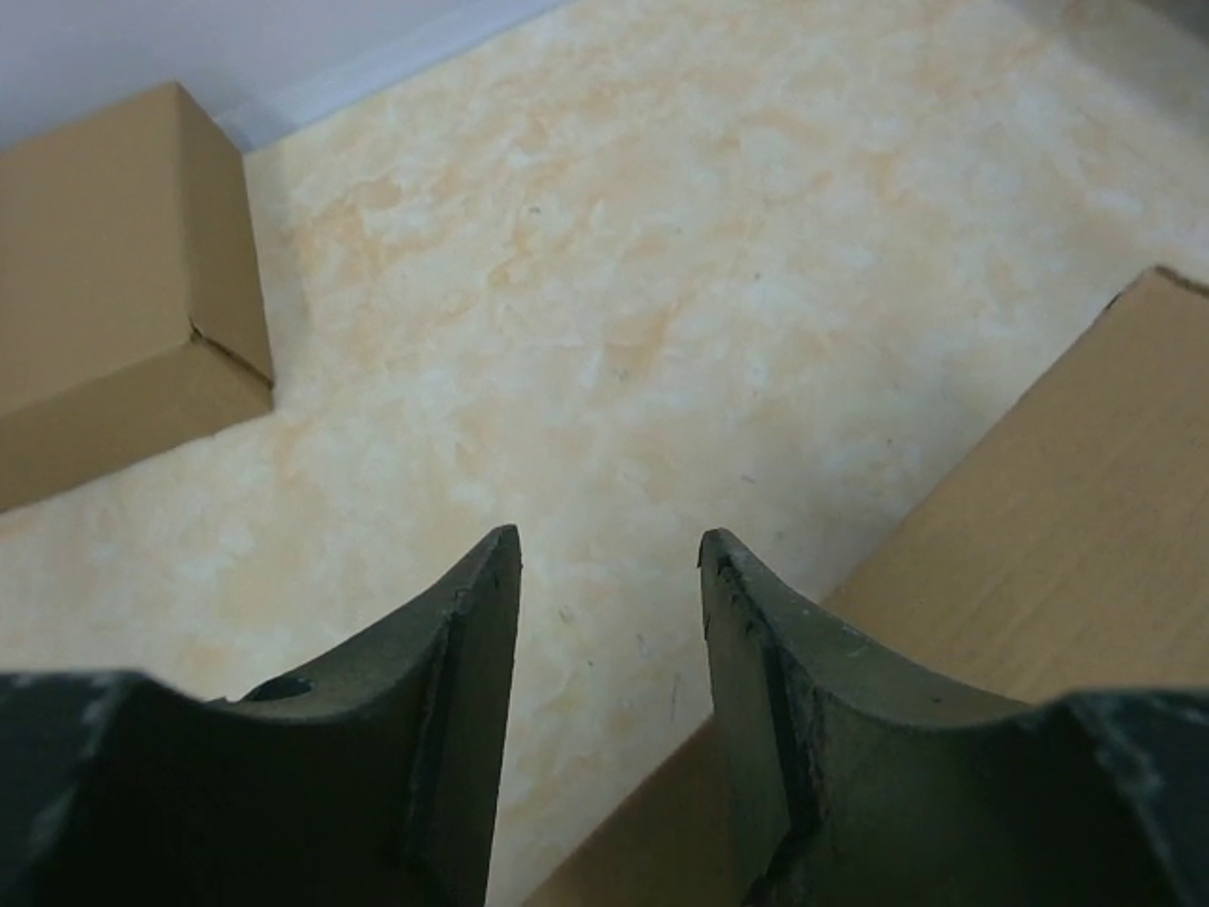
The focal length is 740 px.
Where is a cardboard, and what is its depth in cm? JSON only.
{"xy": [133, 310], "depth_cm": 36.4}
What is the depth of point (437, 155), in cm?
44.6
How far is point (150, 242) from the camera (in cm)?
37.9
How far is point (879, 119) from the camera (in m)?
0.401
